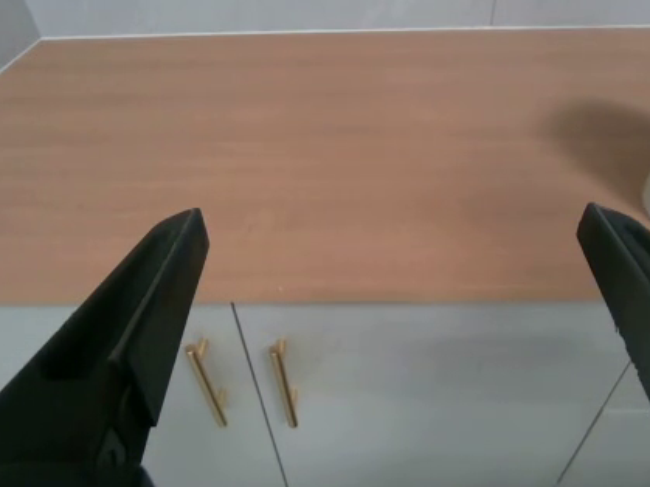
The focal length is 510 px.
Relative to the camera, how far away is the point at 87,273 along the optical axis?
0.448 m

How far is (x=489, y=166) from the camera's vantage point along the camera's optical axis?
1.737 feet

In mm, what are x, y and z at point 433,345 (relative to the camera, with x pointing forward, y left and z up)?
(456, -99, -94)

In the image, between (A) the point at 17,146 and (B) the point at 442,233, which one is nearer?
(B) the point at 442,233

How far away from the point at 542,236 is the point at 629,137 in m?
0.228

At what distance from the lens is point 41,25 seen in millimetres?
872

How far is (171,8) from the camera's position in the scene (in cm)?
83.9

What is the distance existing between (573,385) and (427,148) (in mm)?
303

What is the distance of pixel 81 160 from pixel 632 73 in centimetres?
73.7

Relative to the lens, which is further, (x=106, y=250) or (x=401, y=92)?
(x=401, y=92)

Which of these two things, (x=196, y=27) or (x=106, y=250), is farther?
(x=196, y=27)

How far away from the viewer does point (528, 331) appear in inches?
17.04

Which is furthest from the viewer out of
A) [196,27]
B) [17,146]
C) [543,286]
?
[196,27]

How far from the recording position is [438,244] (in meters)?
0.446

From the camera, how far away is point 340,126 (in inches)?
23.95

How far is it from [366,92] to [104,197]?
0.352 metres

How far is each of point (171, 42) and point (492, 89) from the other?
20.61 inches

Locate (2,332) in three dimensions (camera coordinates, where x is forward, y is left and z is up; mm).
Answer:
(461, 289, -80)

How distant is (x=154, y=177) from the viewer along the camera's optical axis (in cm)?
55.0

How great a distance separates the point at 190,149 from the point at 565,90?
1.621 feet

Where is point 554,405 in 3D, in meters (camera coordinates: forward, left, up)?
(0.549, -0.259, -0.184)

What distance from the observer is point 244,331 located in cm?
44.7

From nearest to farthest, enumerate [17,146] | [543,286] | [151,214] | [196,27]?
[543,286], [151,214], [17,146], [196,27]
